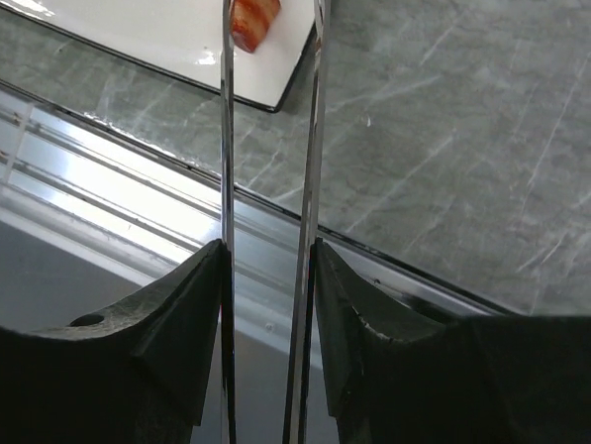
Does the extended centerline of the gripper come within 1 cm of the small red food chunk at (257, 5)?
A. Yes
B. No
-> B
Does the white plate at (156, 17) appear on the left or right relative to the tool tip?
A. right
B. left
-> B
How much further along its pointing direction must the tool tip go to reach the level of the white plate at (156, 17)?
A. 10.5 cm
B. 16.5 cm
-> B
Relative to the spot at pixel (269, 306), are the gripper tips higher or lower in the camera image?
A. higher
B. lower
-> A
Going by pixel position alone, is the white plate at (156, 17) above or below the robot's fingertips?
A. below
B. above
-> B
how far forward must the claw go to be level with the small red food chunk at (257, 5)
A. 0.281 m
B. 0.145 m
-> B
